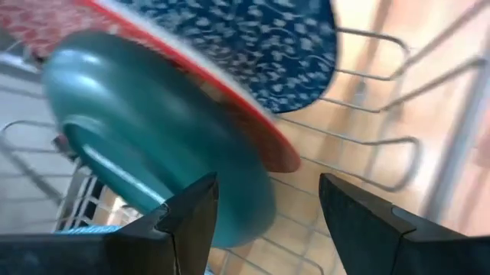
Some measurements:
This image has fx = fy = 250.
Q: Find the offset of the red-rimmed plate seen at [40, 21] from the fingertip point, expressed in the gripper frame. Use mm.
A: left by 139; up by 72; forward by 71
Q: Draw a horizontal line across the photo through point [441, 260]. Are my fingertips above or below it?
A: above
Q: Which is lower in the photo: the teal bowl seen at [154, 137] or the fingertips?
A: the fingertips
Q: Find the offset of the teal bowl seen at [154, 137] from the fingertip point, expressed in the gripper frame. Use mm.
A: left by 55; up by 16; forward by 16
